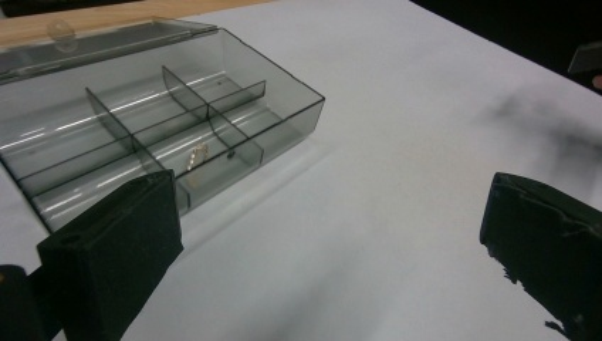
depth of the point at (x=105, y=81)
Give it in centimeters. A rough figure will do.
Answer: It's roughly 23 cm from the lens.
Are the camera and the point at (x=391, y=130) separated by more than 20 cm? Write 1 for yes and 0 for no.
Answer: 1
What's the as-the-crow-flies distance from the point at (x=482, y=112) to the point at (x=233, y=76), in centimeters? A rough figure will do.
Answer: Straight line: 28 cm.
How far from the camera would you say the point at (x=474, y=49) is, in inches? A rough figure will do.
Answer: Around 19 in.
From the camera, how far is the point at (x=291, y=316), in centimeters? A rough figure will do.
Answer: Maybe 17 cm.
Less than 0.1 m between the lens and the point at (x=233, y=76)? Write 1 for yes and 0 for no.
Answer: 0
